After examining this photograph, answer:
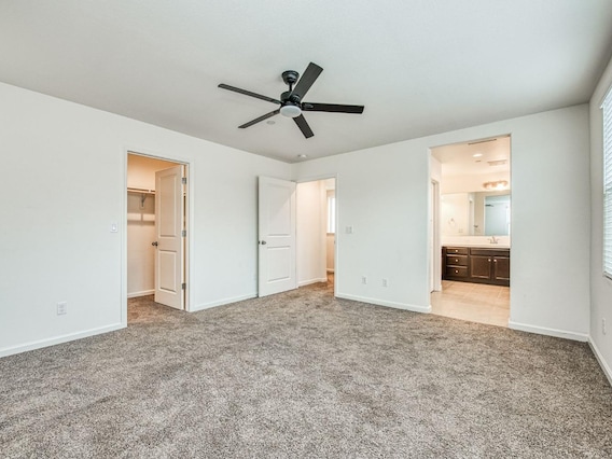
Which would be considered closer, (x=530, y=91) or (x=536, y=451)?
(x=536, y=451)

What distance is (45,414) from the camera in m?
1.88

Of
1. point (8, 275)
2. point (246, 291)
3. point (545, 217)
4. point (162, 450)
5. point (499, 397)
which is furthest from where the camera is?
point (246, 291)

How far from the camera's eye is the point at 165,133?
157 inches

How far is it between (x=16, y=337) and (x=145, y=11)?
3.08m

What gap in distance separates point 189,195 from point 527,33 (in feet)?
12.9

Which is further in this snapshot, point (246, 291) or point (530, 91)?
point (246, 291)

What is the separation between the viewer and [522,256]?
358 centimetres

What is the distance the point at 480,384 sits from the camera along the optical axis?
232 cm

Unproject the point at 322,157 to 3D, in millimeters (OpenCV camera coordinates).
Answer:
(293, -1286, 5457)

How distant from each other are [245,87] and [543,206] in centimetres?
345

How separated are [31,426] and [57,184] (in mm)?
2276

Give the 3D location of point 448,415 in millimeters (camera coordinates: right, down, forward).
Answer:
(889, 1160, 1915)

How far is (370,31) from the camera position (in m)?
2.04

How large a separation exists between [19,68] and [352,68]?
278 centimetres

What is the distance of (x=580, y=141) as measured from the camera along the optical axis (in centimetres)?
325

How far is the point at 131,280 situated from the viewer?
5.13 meters

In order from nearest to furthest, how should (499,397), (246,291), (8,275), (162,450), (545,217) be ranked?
(162,450)
(499,397)
(8,275)
(545,217)
(246,291)

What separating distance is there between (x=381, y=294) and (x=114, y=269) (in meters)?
3.66

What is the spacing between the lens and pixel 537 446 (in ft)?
5.42

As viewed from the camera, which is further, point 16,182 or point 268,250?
point 268,250

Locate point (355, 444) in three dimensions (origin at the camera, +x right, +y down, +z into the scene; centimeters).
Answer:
(26, 116, 164)

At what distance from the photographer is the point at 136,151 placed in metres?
3.70
